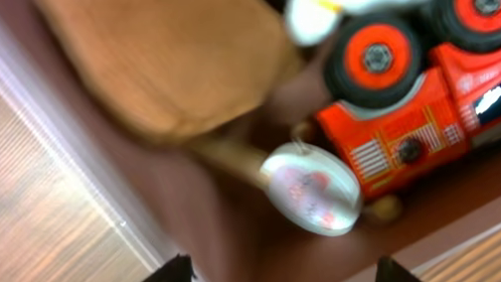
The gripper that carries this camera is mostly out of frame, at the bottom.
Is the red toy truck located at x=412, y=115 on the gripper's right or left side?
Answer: right
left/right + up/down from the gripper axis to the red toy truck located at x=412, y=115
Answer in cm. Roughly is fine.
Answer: right: 5 centimeters / up: 3 centimeters
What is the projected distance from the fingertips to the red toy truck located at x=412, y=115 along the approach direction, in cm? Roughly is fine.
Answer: roughly 5 centimeters
